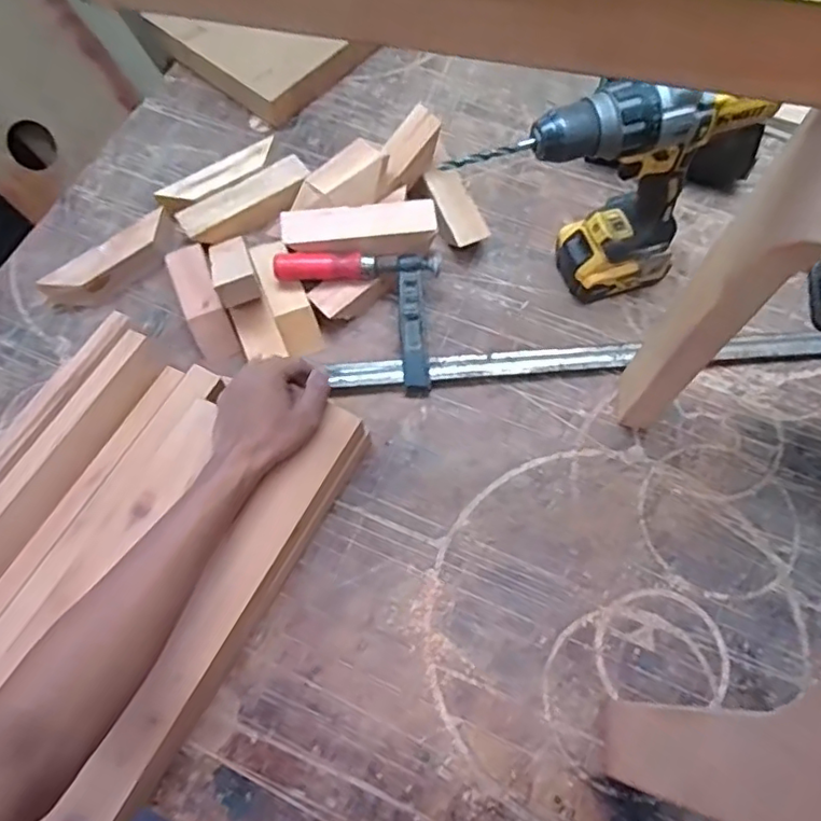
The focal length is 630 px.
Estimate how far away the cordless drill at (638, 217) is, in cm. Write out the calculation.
Endpoints: (773, 101), (577, 299)
Actual span ≈ 27.0 cm
Span in pixels = √((773 − 577)² + (299 − 101)²) = 279 px
Distance from the camera = focal length × actual span ÷ span in pixels = 630 × 27.0 ÷ 279 = 61.0 cm
